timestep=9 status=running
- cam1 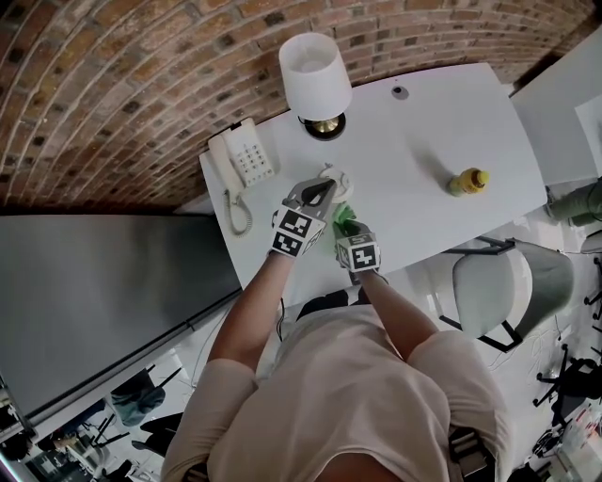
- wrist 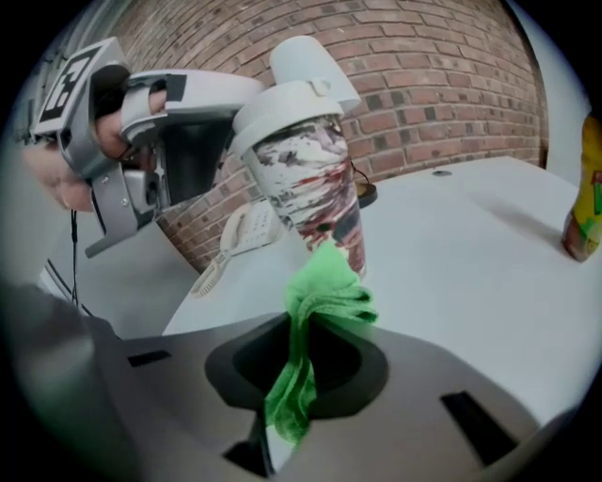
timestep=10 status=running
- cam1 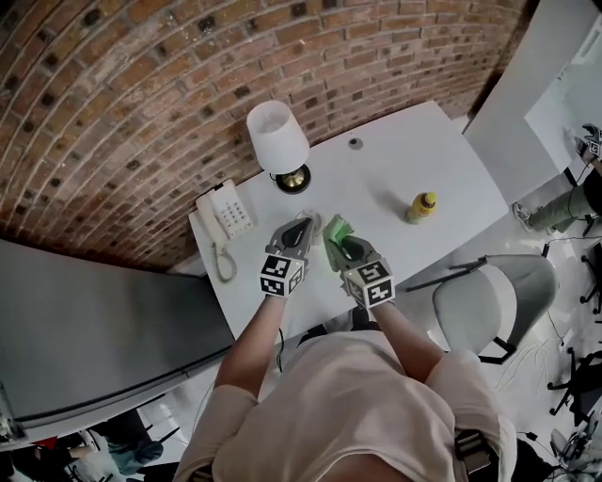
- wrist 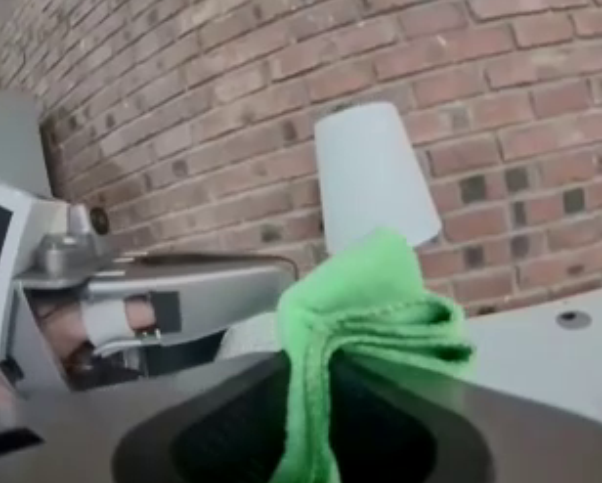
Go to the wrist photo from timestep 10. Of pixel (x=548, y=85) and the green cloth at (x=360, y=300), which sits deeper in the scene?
It would be pixel (x=548, y=85).
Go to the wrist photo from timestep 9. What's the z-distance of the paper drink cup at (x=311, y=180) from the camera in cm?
Approximately 8.5 centimetres.
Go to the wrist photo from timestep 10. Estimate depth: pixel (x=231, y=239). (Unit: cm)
61.1 centimetres.
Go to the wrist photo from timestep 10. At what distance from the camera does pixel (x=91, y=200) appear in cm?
Around 72.3 centimetres.
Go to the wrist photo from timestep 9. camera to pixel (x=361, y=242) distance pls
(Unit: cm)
Depth: 13.4 centimetres.
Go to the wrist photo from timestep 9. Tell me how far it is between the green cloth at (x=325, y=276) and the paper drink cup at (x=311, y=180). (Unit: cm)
Just about 7.3 centimetres.
